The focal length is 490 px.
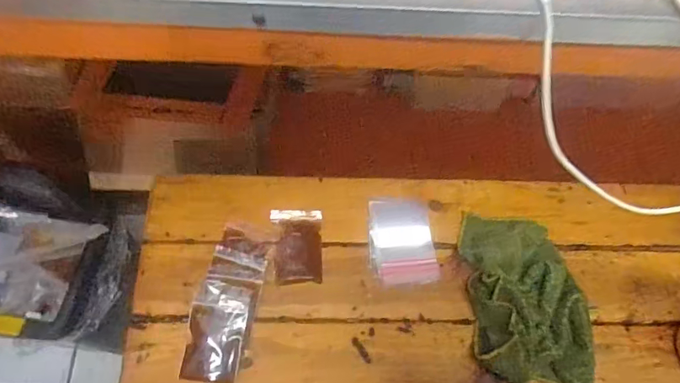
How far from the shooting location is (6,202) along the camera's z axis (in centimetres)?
79.1

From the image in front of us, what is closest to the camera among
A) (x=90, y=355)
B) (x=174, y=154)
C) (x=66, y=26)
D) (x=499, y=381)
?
(x=66, y=26)

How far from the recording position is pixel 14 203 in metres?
0.802

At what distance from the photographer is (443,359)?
0.571 m

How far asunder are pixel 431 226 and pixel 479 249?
0.067 metres

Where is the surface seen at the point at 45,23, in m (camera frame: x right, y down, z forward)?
(-0.193, -0.111, 0.319)

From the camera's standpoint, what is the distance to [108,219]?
31.15 inches

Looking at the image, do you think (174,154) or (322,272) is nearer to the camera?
(322,272)

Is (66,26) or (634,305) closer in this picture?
(66,26)

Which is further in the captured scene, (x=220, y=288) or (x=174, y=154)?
(x=174, y=154)

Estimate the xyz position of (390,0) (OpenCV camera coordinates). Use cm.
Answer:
(3.3, -12.2, 31.3)

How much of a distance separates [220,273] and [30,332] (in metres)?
0.366

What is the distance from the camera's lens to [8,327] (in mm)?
695

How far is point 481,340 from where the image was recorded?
22.66 inches

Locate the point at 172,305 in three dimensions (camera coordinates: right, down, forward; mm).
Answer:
(-203, 139, 586)

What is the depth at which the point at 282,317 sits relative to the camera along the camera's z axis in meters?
0.581

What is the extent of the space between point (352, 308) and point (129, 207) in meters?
0.459

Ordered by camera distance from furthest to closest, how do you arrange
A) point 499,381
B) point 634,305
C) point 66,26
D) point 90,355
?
point 90,355 → point 634,305 → point 499,381 → point 66,26

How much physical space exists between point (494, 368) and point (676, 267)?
0.970 ft

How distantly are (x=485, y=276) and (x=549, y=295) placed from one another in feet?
0.245

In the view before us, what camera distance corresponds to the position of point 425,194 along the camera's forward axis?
25.90 inches

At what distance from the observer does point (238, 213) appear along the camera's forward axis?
25.56 inches

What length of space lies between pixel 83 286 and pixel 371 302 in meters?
0.466
